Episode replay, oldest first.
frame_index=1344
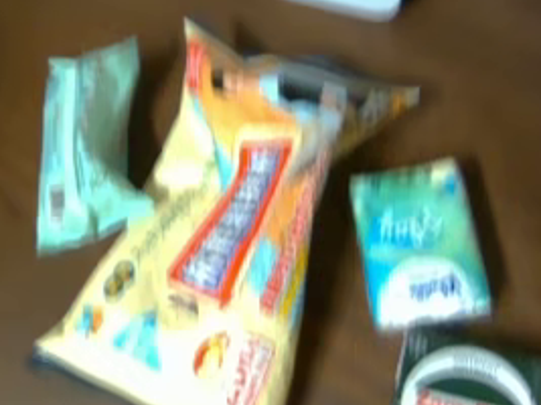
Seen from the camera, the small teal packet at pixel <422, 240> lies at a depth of three hundred eighteen millimetres.
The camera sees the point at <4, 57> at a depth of four hundred thirty-eight millimetres.
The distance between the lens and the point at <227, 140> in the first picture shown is three hundred forty-three millimetres.
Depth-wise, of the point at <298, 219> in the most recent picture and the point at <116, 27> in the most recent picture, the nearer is the point at <298, 219> in the most recent picture.
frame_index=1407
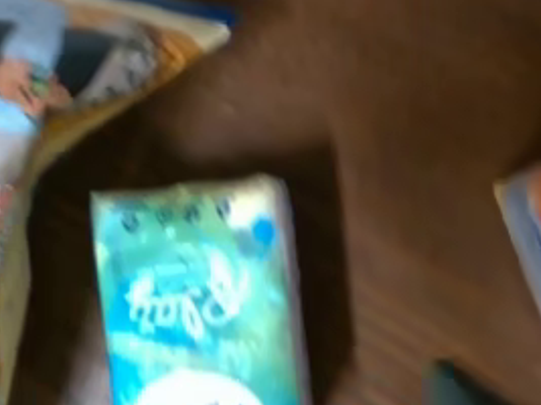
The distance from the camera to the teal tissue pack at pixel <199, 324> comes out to one hundred sixty-six millimetres.
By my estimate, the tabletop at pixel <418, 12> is one hundred ninety-one millimetres from the camera.
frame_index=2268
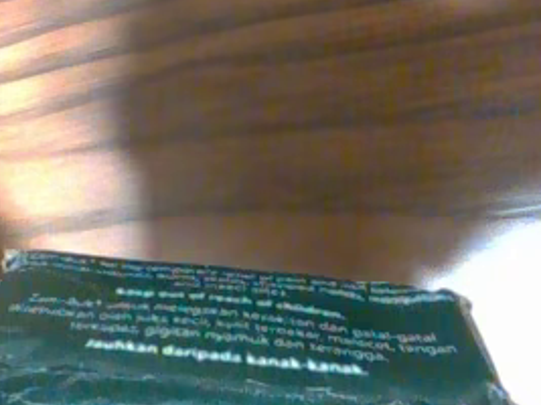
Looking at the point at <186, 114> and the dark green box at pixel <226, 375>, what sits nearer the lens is the dark green box at pixel <226, 375>.
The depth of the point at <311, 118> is one hundred one millimetres.
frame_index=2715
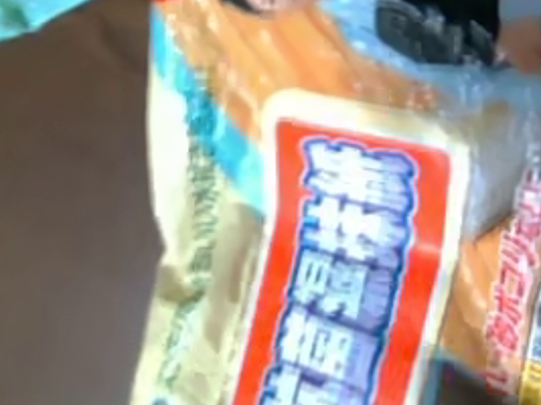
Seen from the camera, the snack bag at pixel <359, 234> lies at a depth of one hundred fifty-four millimetres.
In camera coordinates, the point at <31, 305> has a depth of two hundred fifty-six millimetres.
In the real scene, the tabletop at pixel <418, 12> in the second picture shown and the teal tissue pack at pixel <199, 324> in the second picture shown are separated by one hundred six millimetres, point to point.
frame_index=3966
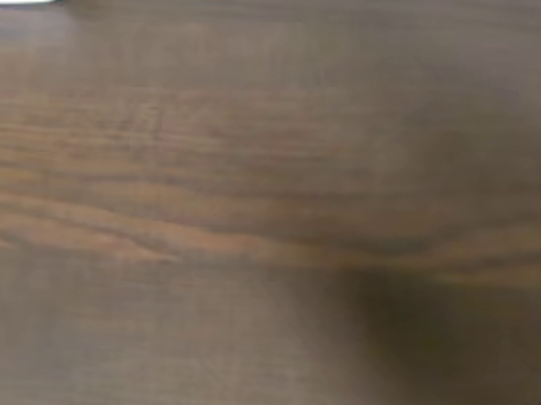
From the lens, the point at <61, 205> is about four hundred five millimetres away.
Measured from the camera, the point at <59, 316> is three hundred seventy millimetres away.
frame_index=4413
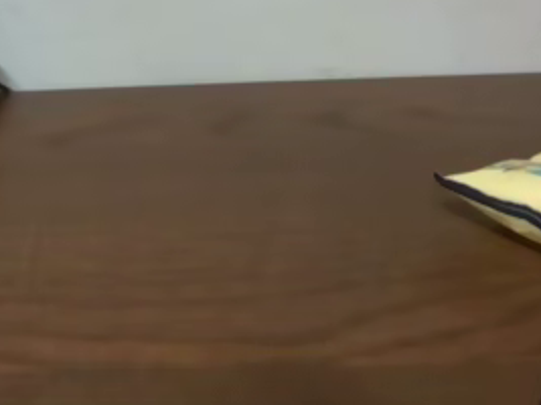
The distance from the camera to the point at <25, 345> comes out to three hundred twenty-eight millimetres.
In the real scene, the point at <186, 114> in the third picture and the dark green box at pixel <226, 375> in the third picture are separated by fifty-three millimetres, point to point.
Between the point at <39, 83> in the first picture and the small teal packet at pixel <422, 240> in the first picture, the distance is two hundred sixty-seven millimetres.
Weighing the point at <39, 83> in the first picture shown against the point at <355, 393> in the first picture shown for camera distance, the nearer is the point at <355, 393> in the first picture shown.
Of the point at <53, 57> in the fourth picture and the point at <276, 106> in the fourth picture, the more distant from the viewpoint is the point at <53, 57> in the fourth picture.
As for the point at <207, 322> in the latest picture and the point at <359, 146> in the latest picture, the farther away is the point at <359, 146> in the latest picture.
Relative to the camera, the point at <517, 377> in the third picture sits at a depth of one hundred fifteen millimetres.
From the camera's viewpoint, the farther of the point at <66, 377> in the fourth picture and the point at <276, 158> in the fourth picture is the point at <66, 377> in the fourth picture.
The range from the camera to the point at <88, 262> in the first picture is three hundred eighty millimetres.
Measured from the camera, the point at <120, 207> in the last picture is four hundred thirty-seven millimetres away.
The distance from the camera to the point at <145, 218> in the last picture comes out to four hundred twenty-nine millimetres.
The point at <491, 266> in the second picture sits one hundred ninety-one millimetres from the camera.
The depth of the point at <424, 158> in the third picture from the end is one hundred forty millimetres.
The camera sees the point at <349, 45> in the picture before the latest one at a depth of four hundred sixty-eight millimetres.
